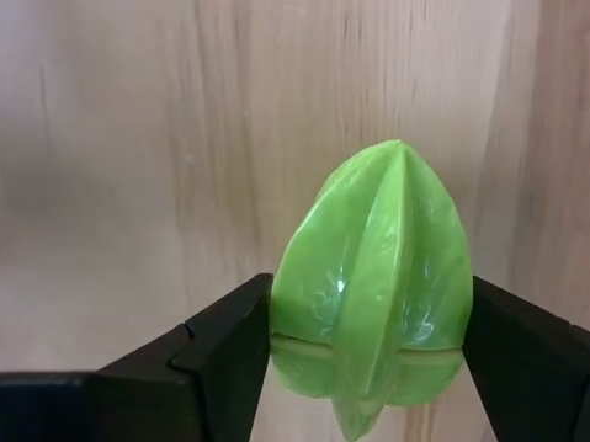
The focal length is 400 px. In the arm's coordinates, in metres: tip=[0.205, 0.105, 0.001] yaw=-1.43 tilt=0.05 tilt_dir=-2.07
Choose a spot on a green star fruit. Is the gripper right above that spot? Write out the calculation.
Green star fruit: pixel (372, 282)
Going straight down, the gripper lands at: (372, 295)
Offset right in the picture ≈ -0.003 m
Offset up in the picture ≈ 0.016 m
Picture right, in the arm's axes = (cos(yaw), sin(yaw)) = (cos(-1.43), sin(-1.43)) = (0.140, -0.990)
Picture up, in the arm's axes = (-sin(yaw), cos(yaw)) = (0.990, 0.140)
Move = offset right · picture right + offset up · picture up = -0.003 · (0.140, -0.990) + 0.016 · (0.990, 0.140) = (0.015, 0.005) m
Goal = tip + move = (0.205, 0.105) + (0.015, 0.005) = (0.220, 0.110) m
Length of the move = √(0.015² + 0.005²) = 0.016 m
Lined up (within 0.02 m)? 0.016 < 0.02, so yes
